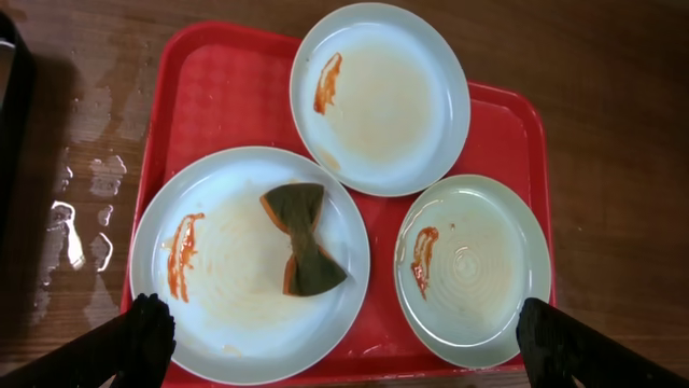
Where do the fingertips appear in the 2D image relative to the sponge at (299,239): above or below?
below
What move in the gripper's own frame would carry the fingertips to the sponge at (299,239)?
3.6 cm to the left, 8.3 cm down, 16.6 cm forward
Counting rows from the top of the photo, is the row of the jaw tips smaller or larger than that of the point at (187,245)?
larger
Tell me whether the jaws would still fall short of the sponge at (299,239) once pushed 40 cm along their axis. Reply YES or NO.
NO
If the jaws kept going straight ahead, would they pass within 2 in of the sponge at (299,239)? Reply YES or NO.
NO
